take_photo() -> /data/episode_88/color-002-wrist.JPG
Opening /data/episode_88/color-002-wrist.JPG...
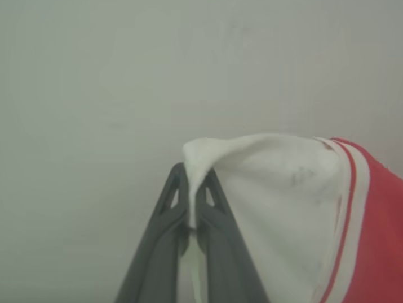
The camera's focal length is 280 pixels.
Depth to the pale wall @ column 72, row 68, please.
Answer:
25.2 centimeters or so.
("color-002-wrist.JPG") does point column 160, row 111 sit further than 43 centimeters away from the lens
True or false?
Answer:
False.
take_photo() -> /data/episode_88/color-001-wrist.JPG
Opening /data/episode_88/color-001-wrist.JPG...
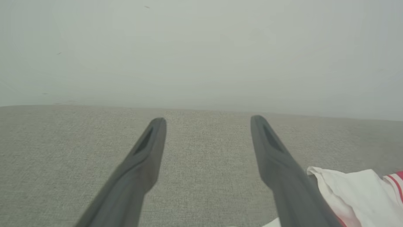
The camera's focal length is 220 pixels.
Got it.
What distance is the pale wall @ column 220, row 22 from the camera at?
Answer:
Roughly 48.8 centimeters.
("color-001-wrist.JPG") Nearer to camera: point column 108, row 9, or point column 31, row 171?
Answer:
Point column 31, row 171 is closer to the camera.
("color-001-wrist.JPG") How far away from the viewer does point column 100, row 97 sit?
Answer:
Depth: 58.1 centimeters.
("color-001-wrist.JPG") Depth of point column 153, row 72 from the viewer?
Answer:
It's roughly 54.8 centimeters from the lens.
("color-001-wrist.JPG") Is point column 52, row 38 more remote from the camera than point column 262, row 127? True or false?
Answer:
True.
